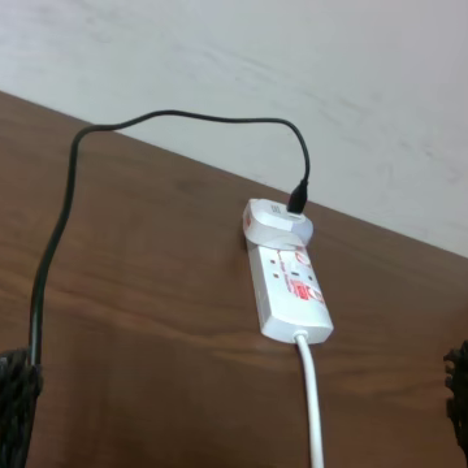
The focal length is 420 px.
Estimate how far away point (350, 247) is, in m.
0.567
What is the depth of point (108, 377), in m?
0.275
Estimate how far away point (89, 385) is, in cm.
26.5
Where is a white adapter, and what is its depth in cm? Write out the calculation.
Pixel: (277, 229)
Edge pixels: (244, 217), (310, 234)
Size in pixels = √((310 - 244)² + (234 - 217)²) = 68 px
Real size ≈ 7.1 cm
Depth = focal length · real size / size in pixels = 420 · 7.1 / 68 = 43.9 cm
